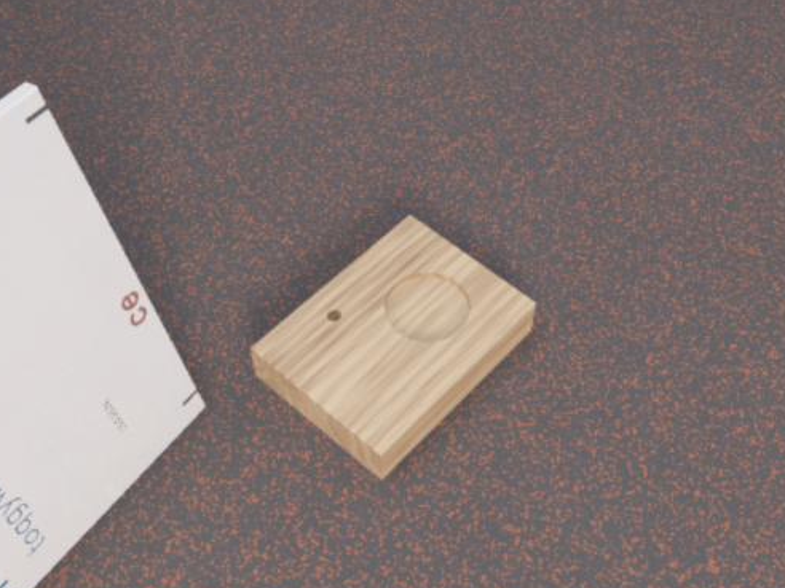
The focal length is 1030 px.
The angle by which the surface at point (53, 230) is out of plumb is 13 degrees.
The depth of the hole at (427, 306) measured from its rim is 0.4 cm.
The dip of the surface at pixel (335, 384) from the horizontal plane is 0 degrees.
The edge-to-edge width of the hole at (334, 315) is 0.6 cm.
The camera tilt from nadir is 36 degrees.
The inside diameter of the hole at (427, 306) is 3.4 cm.
